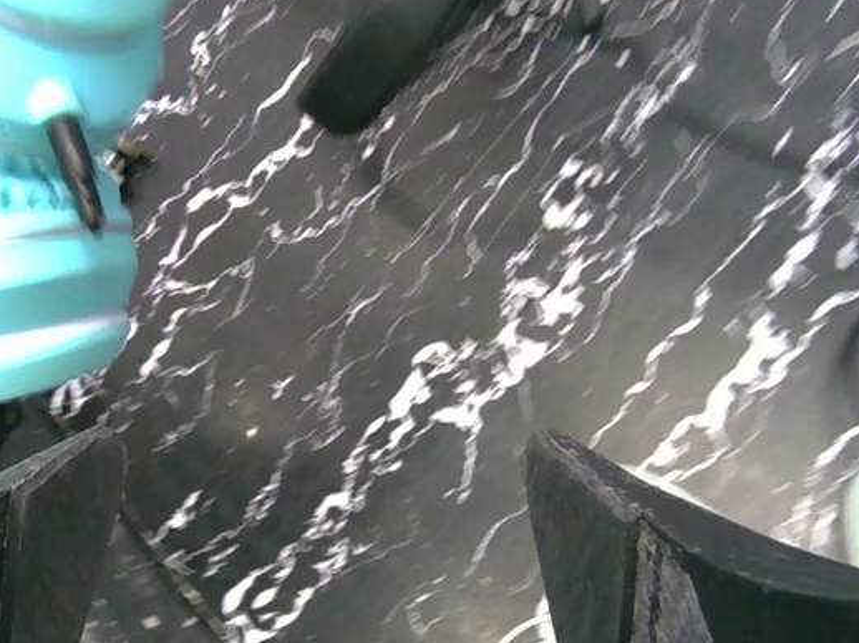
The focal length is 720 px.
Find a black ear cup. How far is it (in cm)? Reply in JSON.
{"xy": [422, 4], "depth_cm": 33.1}
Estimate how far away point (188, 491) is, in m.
0.461
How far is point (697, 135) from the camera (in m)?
0.394
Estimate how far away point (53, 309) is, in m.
0.159
